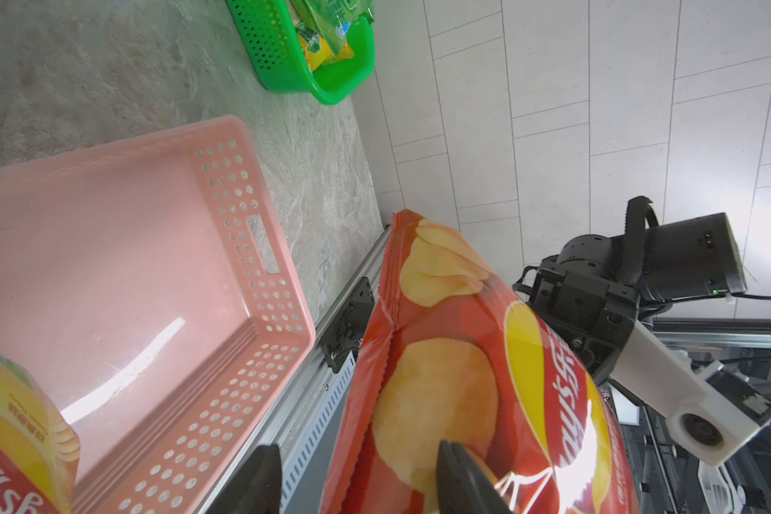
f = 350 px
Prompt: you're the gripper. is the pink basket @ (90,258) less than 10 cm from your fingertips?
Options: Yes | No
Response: No

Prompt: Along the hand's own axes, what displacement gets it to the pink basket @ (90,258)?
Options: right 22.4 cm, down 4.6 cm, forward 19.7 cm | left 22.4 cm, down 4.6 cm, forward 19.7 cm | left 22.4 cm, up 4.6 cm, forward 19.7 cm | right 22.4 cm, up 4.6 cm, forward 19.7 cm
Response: left 22.4 cm, down 4.6 cm, forward 19.7 cm

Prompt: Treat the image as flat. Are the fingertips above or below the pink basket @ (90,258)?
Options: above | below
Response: below

